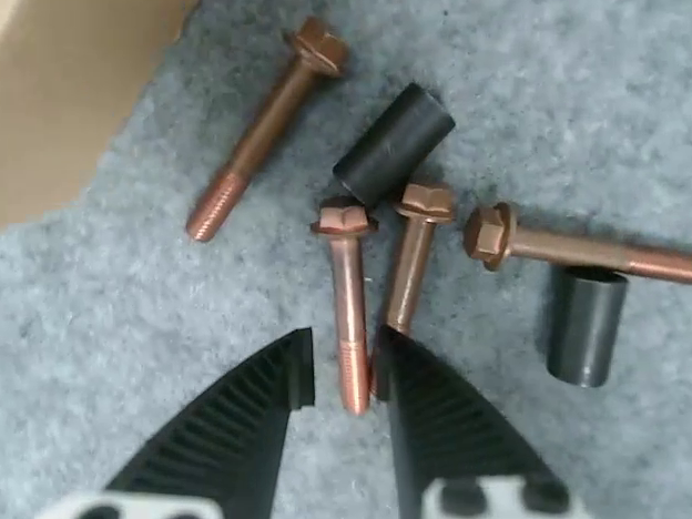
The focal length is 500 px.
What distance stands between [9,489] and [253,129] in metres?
0.179

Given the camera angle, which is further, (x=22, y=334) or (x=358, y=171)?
(x=22, y=334)

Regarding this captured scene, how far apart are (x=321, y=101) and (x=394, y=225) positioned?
0.045 meters

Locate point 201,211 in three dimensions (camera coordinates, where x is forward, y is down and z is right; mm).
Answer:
(158, -15, -46)

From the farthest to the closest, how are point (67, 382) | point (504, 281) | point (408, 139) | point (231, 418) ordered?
1. point (67, 382)
2. point (504, 281)
3. point (408, 139)
4. point (231, 418)

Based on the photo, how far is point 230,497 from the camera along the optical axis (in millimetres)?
79

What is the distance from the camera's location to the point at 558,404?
0.177 meters

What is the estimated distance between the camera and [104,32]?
0.381 feet

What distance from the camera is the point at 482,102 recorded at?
5.95 inches

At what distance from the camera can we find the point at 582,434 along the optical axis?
179 mm

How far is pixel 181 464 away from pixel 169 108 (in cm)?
11.3

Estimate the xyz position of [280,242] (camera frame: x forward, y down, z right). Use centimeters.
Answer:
(16.6, -0.6, -2.2)

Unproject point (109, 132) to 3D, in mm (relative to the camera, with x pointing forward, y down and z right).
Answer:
(156, -40, -74)

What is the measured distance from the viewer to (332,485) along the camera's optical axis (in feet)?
0.626

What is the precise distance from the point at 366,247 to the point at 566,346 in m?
0.069

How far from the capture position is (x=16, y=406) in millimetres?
190

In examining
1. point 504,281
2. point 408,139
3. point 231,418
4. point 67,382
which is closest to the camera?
point 231,418

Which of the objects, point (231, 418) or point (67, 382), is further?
point (67, 382)

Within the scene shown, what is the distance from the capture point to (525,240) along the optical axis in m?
0.149

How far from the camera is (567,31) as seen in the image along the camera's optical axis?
0.145 metres

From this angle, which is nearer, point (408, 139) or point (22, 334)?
point (408, 139)

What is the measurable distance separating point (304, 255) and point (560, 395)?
101mm

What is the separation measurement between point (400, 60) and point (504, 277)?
0.076 m
